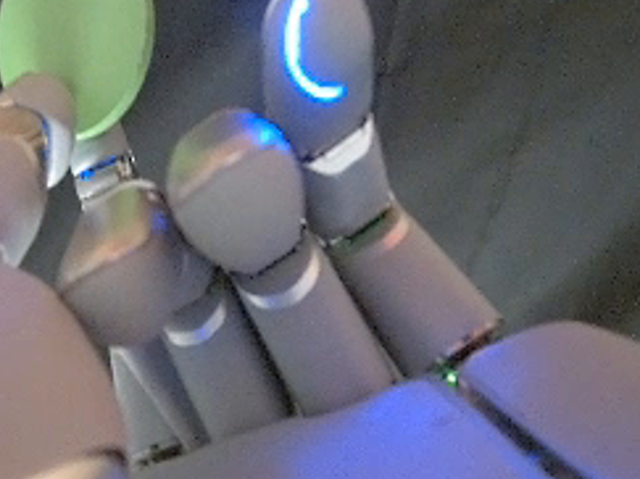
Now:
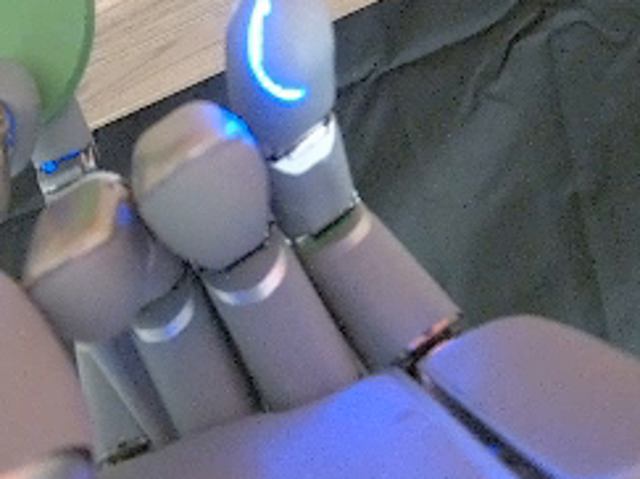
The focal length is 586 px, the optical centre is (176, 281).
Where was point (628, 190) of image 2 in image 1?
[425, 75]
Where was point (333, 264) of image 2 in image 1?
moved
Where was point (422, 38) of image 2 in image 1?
out of view
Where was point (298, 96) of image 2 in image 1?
moved
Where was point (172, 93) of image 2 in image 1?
out of view
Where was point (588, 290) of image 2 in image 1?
hidden
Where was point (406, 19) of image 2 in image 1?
out of view
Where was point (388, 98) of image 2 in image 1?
out of view
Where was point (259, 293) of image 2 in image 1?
moved
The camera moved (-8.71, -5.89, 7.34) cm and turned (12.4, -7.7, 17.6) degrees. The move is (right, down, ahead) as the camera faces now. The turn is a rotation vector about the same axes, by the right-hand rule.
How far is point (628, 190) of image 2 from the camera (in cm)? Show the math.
In image 1: (425, 75)
Lens distortion: small, but non-square pixels can throw off triangulation
Depth by eye ≈ 40.6 cm
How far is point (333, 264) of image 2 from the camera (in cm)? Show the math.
In image 1: it moved, so can't triangulate
Depth by eye ≈ 9.9 cm
